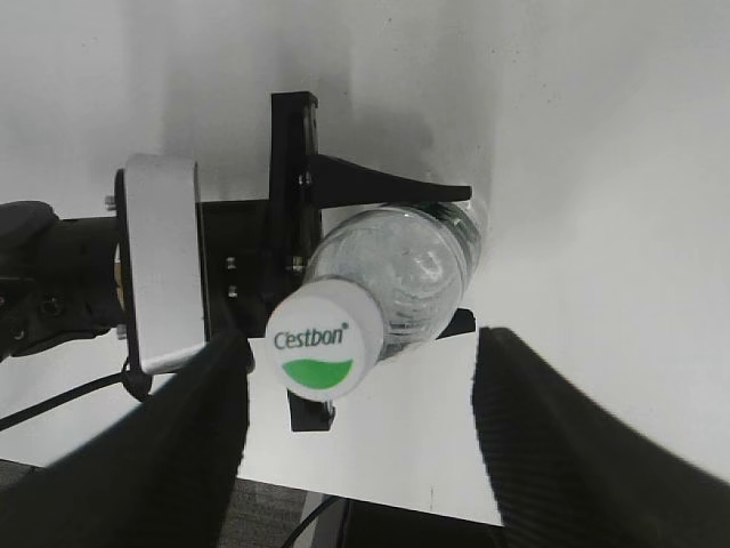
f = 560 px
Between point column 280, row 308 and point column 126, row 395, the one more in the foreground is point column 280, row 308.
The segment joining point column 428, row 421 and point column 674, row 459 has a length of 28.6 cm.
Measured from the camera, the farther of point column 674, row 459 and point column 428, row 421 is point column 428, row 421.
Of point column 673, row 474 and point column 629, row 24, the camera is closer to point column 673, row 474.
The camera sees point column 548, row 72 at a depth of 28.1 cm.
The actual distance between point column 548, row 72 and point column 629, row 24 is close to 4.0 cm.
